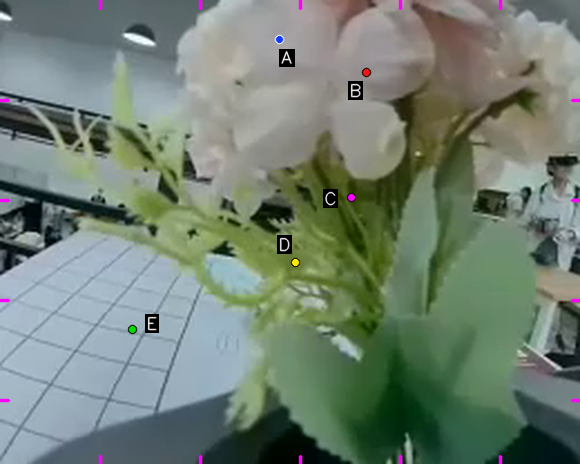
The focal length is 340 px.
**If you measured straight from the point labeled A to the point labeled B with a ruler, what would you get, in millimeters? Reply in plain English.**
The distance is about 26 mm.

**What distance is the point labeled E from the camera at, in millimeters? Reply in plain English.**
The point labeled E sits about 492 mm away.

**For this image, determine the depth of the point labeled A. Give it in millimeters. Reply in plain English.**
85 mm, roughly.

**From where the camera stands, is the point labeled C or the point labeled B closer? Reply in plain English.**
The point labeled B.

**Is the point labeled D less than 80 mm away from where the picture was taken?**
No

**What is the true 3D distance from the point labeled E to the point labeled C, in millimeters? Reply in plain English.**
Roughly 485 mm in a straight line.

